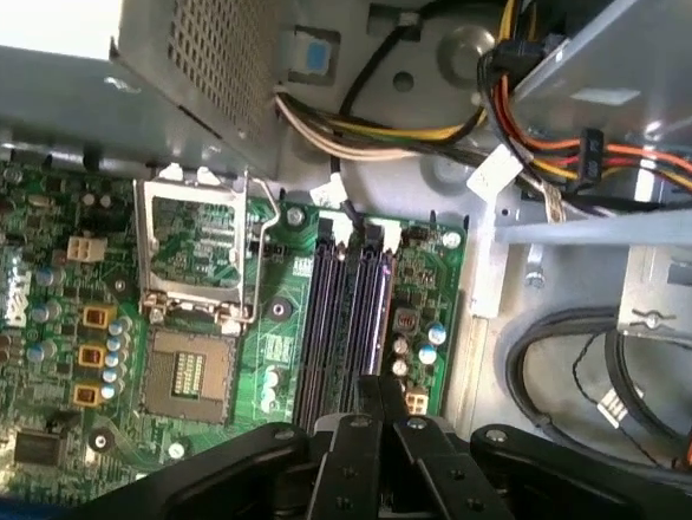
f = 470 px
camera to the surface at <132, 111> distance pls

108 mm

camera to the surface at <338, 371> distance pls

211 mm

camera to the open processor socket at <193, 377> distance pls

218 mm

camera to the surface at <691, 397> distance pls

228 mm

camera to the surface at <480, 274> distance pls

221 mm

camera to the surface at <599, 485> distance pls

87 mm

